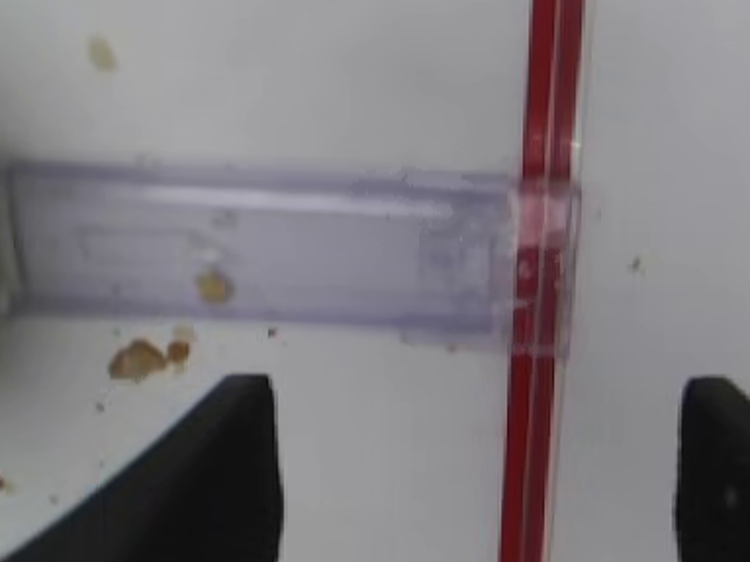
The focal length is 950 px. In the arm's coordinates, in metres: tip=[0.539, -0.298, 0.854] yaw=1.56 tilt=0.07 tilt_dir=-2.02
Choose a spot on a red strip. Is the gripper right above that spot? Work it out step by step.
Red strip: at (545, 220)
Going straight down, the gripper lands at: (502, 204)
Gap right in the picture ≈ 0.009 m
Gap up in the picture ≈ -0.004 m
Picture right, in the arm's axes = (cos(yaw), sin(yaw)) = (cos(1.56), sin(1.56)) = (0.011, 1.000)
Picture up, in the arm's axes = (-sin(yaw), cos(yaw)) = (-1.000, 0.011)
Move = gap right * picture right + gap up * picture up = 0.009 * (0.011, 1.000) + (-0.004) * (-1.000, 0.011) = (0.004, 0.009) m
Goal = tip + move = (0.539, -0.298) + (0.004, 0.009) = (0.543, -0.289) m
Length of the move = sqrt(0.004^2 + 0.009^2) = 0.010 m
Lined up (within 0.02 m)? 0.010 < 0.02, so yes
